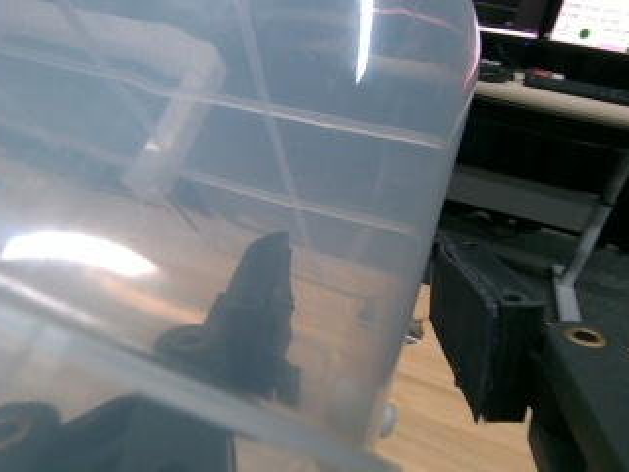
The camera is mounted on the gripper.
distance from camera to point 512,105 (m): 0.991
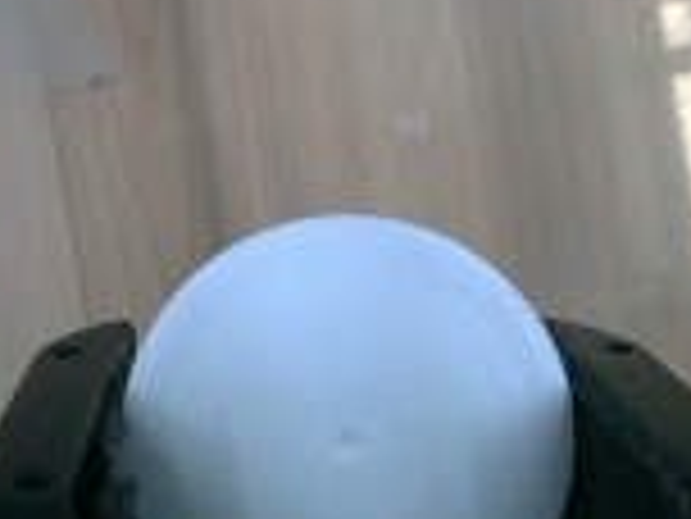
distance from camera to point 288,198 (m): 0.189
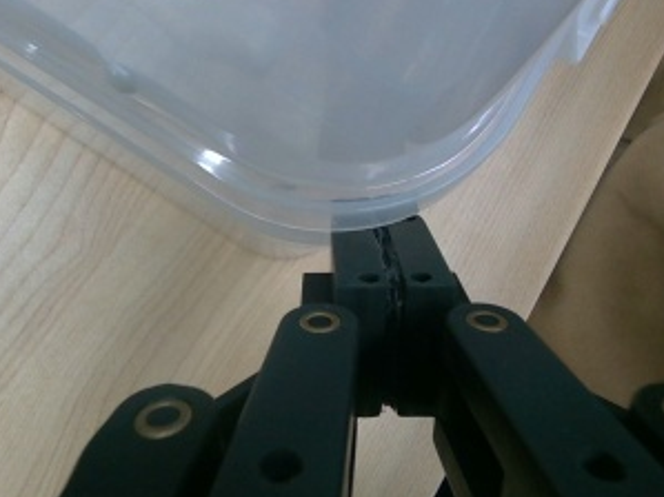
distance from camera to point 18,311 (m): 0.190
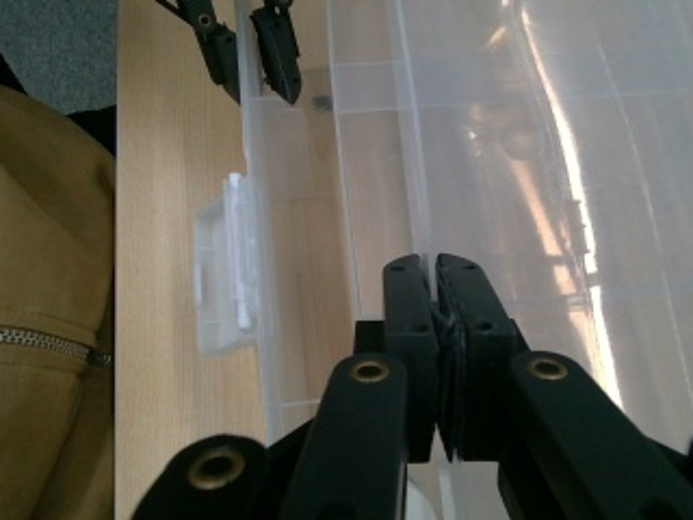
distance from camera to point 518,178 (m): 0.217
